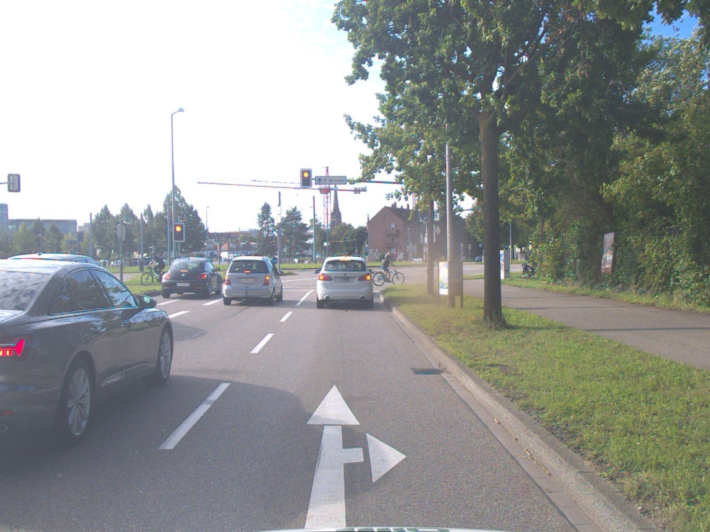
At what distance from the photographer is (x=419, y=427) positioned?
6.69 meters

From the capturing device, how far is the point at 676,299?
1705 cm

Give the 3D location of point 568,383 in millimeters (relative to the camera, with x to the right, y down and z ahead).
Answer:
(2370, 1246, 7967)

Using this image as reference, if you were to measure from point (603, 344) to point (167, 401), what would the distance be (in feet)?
22.7

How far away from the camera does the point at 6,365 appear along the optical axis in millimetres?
4861

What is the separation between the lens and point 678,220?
16.3 m

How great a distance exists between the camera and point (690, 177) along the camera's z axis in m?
16.1

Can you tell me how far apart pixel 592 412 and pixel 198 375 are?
515 centimetres

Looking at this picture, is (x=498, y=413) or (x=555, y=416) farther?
(x=498, y=413)

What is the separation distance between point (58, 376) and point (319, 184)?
113ft

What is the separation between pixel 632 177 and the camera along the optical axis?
17.9 meters

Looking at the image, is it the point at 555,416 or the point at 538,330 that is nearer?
the point at 555,416

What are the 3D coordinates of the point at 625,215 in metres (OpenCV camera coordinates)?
(7.97, -1.42, 21.07)

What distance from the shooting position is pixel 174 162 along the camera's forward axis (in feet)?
140

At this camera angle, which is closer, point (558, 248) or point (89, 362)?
point (89, 362)

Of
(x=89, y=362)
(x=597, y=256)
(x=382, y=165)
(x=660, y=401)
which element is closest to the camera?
(x=89, y=362)

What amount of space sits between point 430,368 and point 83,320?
5596mm

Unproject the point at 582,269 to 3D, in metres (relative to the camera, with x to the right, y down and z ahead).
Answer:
(7.70, 0.12, 24.22)

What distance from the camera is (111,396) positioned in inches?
289

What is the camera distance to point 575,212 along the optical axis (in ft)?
80.6

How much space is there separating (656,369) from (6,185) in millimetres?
38454

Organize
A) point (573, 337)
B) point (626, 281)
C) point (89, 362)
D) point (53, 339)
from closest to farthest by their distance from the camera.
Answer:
point (53, 339) → point (89, 362) → point (573, 337) → point (626, 281)

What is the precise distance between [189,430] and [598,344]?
23.6ft
